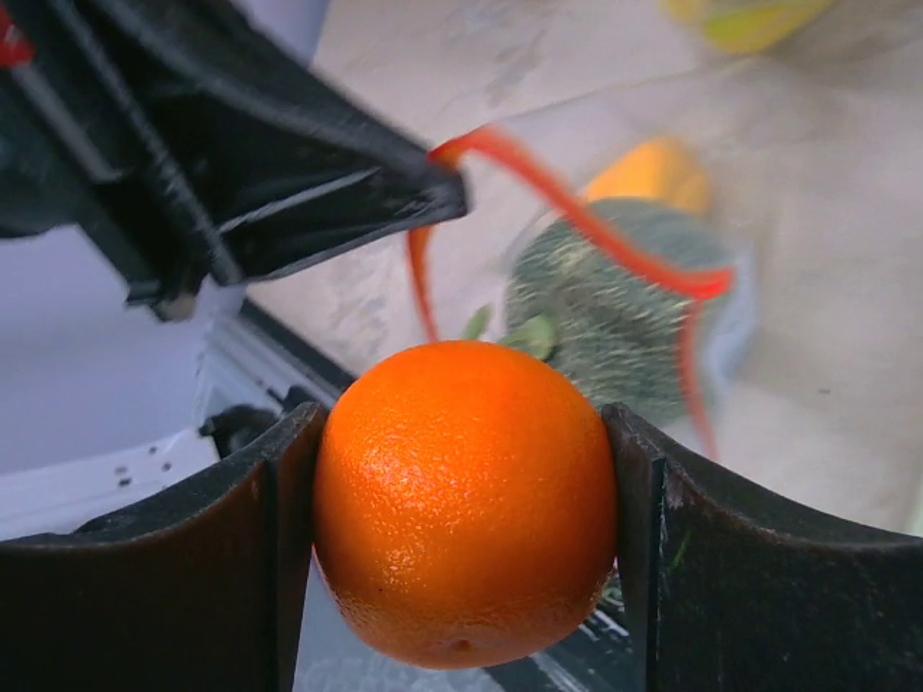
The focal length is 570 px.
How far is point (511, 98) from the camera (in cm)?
48.2
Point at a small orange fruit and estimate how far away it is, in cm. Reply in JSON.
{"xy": [465, 498], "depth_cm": 10.5}
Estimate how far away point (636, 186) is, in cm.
34.0
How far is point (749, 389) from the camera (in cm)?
36.5
